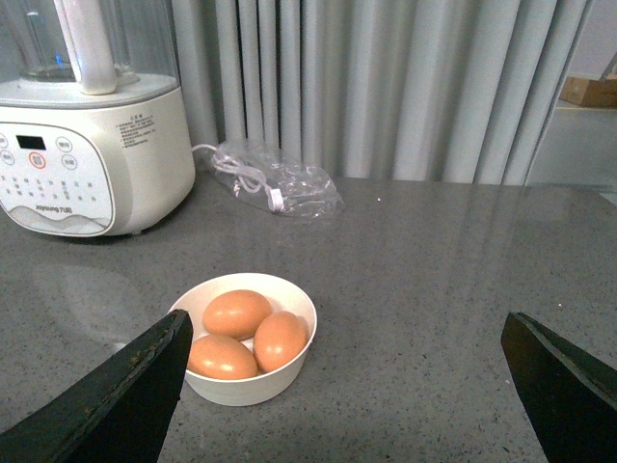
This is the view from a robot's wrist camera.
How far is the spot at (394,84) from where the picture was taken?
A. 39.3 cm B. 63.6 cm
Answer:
B. 63.6 cm
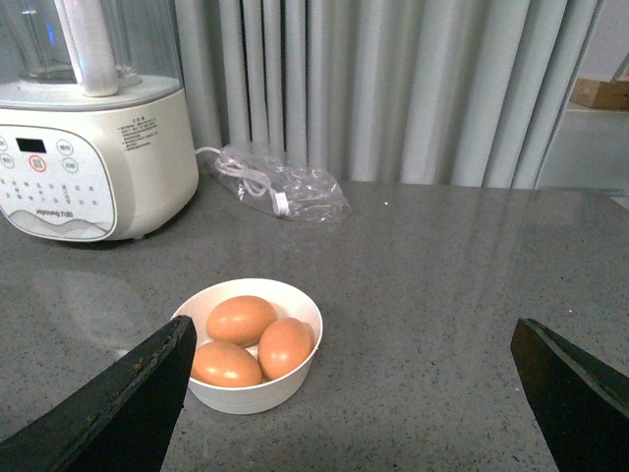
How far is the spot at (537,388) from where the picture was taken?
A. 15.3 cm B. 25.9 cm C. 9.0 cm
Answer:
C. 9.0 cm
